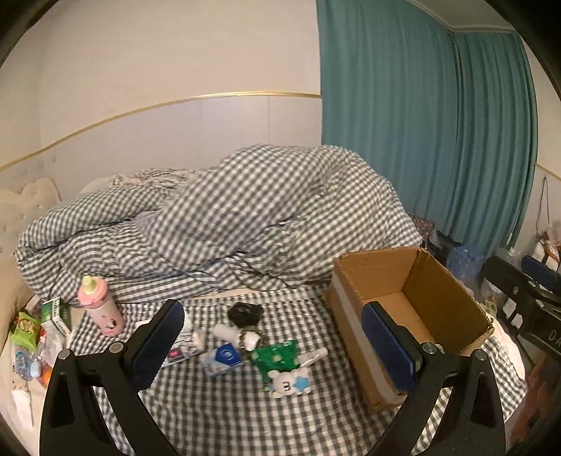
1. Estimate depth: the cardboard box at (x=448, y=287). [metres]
The estimated depth of the cardboard box at (x=448, y=287) from the camera is 0.32 metres.
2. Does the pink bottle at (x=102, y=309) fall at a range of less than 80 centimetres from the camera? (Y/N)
Y
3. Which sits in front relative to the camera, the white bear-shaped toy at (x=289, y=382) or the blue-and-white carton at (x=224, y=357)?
Looking at the white bear-shaped toy at (x=289, y=382) and the blue-and-white carton at (x=224, y=357), what sits nearer the lens is the white bear-shaped toy.
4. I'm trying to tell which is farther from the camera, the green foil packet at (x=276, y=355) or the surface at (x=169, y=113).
When the green foil packet at (x=276, y=355) and the surface at (x=169, y=113) are compared by camera distance, the farther is the surface at (x=169, y=113).
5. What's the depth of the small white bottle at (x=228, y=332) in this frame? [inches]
The range from the camera to the small white bottle at (x=228, y=332) is 16 inches.
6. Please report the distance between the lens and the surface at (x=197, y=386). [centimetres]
The depth of the surface at (x=197, y=386) is 31 centimetres.
